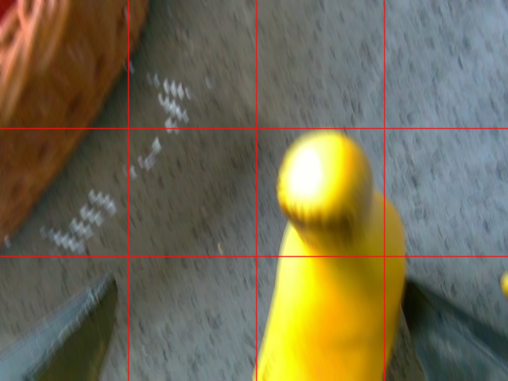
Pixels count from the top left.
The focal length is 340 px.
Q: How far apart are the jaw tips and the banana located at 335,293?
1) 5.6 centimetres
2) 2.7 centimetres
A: 2)
